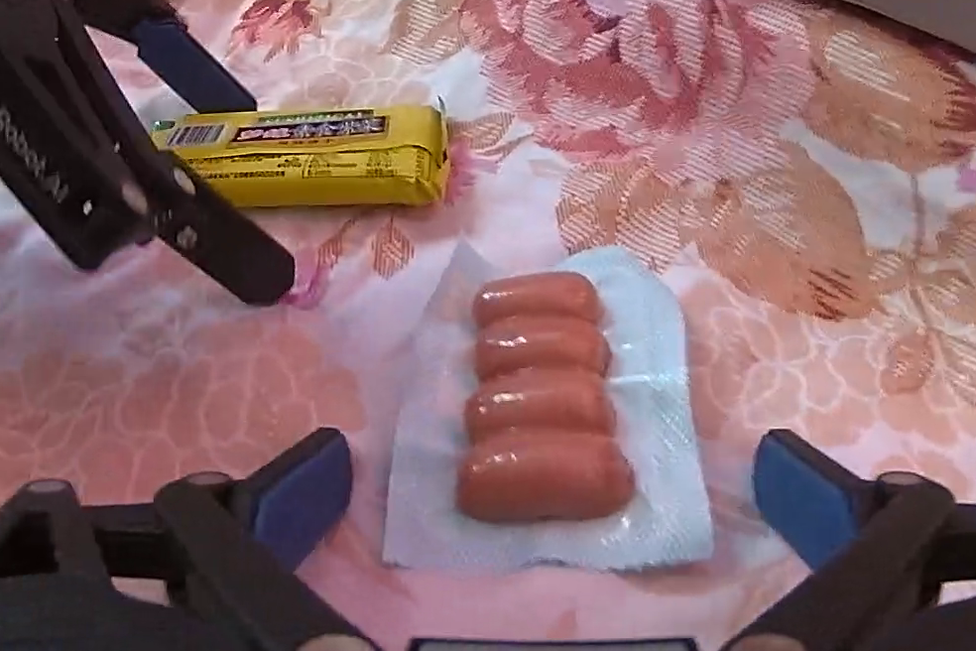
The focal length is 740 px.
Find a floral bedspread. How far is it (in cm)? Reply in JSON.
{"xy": [918, 261], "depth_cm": 19.2}
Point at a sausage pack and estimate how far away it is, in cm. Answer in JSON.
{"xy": [544, 441], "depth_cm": 14.1}
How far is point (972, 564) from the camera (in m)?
0.077
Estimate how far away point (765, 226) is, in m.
0.208
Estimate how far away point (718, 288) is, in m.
0.192
